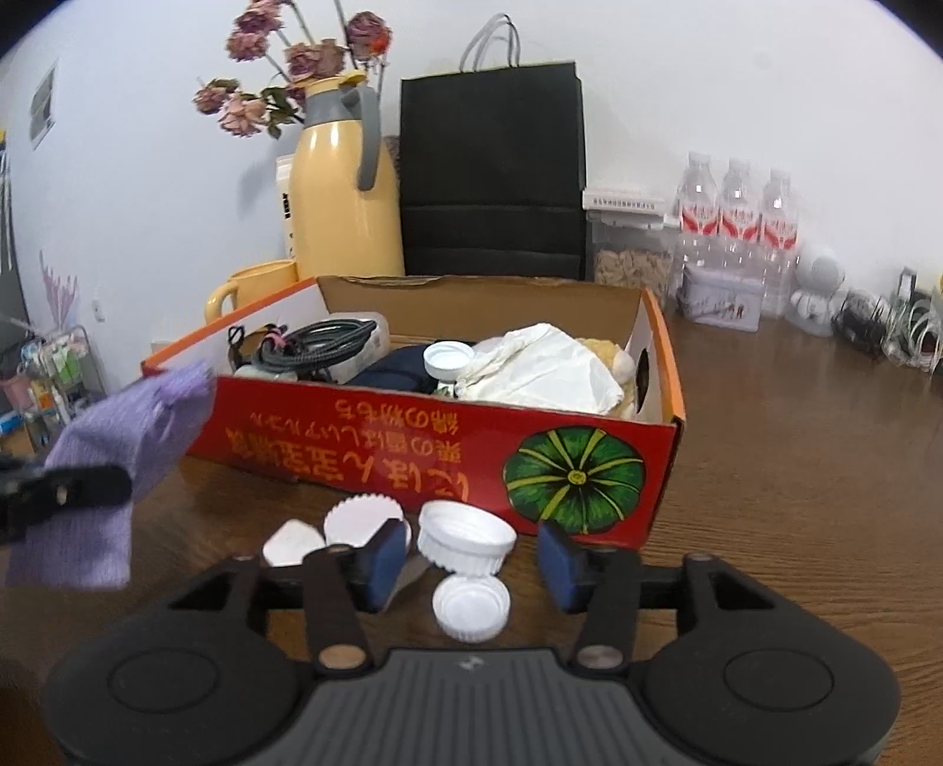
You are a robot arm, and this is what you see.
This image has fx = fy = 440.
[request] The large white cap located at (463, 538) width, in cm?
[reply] 3.4 cm
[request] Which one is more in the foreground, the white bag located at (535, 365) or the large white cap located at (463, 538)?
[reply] the large white cap
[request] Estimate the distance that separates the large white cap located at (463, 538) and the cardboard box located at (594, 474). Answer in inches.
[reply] 2.3 in
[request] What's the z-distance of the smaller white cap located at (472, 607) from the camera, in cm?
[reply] 15.4 cm
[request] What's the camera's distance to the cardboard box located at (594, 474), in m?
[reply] 0.171 m
